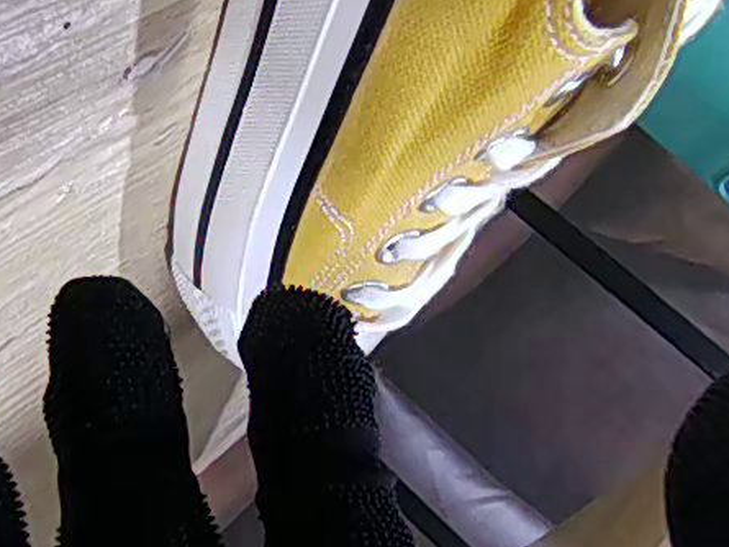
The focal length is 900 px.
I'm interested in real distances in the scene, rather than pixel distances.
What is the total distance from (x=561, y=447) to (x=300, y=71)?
0.49 m

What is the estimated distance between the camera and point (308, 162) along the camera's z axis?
0.18m

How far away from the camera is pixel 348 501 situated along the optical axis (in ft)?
0.39

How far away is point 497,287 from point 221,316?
467 millimetres

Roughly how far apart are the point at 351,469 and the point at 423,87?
2.72 inches

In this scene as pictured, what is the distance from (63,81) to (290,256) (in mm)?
70

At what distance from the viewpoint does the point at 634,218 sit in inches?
29.23

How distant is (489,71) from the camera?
157mm

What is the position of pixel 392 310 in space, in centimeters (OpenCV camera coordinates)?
(0.6, 1.0, 24.4)

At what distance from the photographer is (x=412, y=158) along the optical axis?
0.571 ft

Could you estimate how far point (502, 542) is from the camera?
0.55m

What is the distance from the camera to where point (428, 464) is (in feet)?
1.85

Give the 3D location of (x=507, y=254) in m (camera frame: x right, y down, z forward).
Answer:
(0.095, -0.012, 0.694)

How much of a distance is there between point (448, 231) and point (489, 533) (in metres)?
0.38

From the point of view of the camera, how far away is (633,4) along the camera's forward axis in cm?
17.1

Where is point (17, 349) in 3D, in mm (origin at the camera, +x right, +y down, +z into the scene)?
(-82, 18, 202)

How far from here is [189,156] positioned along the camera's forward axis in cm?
20.2

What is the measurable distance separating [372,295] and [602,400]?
0.45 m
